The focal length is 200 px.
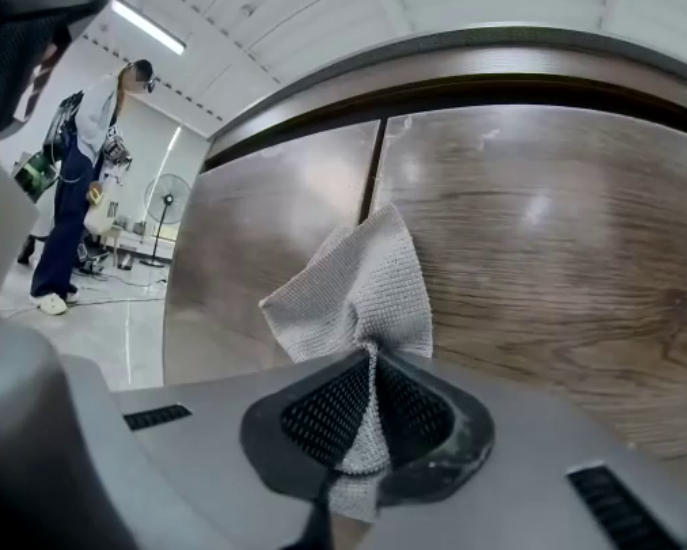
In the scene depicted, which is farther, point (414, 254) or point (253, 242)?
point (253, 242)

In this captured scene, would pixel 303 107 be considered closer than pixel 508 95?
No

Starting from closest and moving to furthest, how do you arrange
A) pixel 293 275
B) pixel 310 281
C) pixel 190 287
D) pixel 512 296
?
pixel 512 296, pixel 310 281, pixel 293 275, pixel 190 287

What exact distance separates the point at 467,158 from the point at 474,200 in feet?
0.087

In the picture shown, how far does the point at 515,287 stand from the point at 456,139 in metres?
0.090

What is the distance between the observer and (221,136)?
29.9 centimetres

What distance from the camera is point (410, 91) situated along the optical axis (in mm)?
112

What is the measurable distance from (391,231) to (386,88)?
12.2 centimetres

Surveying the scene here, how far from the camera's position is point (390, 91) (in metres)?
0.118

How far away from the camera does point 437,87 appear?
10.0 centimetres

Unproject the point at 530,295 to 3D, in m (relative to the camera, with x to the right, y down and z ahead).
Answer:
(0.083, 0.012, 0.070)

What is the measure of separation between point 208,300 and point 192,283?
0.218 feet

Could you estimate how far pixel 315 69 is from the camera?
15.8cm

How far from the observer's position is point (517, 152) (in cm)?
7.3

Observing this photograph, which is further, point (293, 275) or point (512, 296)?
point (293, 275)

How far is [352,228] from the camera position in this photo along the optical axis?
127 mm

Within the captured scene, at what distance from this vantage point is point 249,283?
0.182 meters

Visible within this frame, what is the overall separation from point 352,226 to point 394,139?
0.219ft

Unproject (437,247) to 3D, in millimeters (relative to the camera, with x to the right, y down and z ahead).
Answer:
(48, -13, 97)

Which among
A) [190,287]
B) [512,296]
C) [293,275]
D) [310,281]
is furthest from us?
[190,287]

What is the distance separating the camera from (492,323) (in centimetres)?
8.0

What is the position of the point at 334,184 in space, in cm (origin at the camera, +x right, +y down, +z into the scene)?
(-0.8, -6.6, 14.0)

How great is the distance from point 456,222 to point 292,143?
172mm
